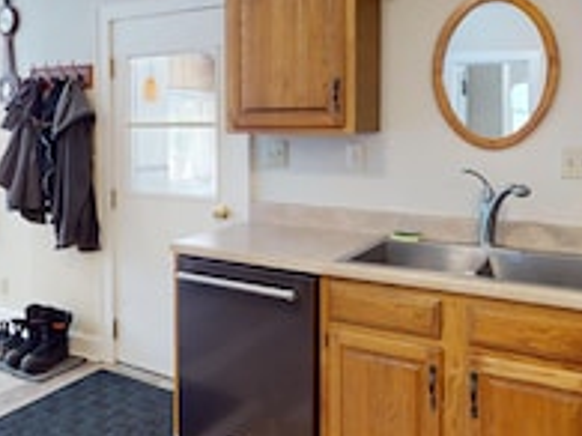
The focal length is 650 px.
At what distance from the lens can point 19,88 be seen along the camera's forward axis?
385 centimetres

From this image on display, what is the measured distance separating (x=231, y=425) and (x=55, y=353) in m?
1.63

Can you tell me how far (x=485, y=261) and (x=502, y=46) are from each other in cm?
82

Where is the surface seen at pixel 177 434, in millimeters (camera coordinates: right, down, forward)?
(-492, 878, 2821)

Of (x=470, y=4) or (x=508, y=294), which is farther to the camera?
(x=470, y=4)

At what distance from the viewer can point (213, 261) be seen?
102 inches

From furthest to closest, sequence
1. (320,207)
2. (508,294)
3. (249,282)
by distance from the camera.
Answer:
(320,207)
(249,282)
(508,294)

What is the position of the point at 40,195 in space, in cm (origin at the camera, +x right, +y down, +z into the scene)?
(-151, -16, 379)

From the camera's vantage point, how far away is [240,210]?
130 inches

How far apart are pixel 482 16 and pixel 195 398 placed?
190 centimetres

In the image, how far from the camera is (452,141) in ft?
8.72

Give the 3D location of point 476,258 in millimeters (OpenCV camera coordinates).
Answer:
(684, 130, 2555)

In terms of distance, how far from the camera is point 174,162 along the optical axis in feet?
11.5

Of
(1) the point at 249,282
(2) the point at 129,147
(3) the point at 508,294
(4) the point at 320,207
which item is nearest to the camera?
(3) the point at 508,294

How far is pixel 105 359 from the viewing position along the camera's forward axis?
3.88 metres

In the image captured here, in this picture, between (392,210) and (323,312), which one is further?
(392,210)

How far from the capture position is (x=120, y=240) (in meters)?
3.76

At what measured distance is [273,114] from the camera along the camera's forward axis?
8.94 feet

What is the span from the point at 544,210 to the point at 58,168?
2627mm

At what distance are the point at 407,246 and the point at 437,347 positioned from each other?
1.83 feet

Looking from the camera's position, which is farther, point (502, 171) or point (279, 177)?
point (279, 177)

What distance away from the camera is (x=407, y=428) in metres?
2.27

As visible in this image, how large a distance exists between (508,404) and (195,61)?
2198 millimetres
